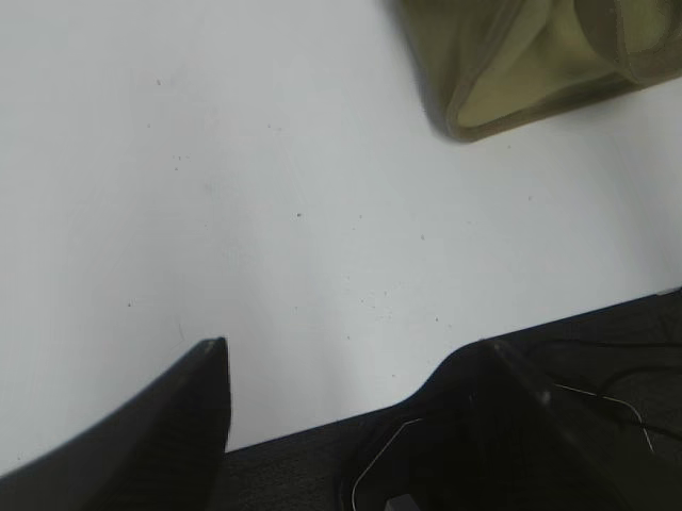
### In which lateral direction, left or right, does the bag at <513, 75> sit relative to the gripper? Format: JSON
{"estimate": "right"}

### Please estimate how far the bag at <513, 75> lies ahead of the gripper tips along its pointing axis. Report lengths in m. Format: JSON
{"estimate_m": 0.238}

### To aim straight at the bag at <513, 75>, how far up or down in the gripper's frame should the gripper travel in m? Format: JSON Count up as positive.
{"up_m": 0.050}

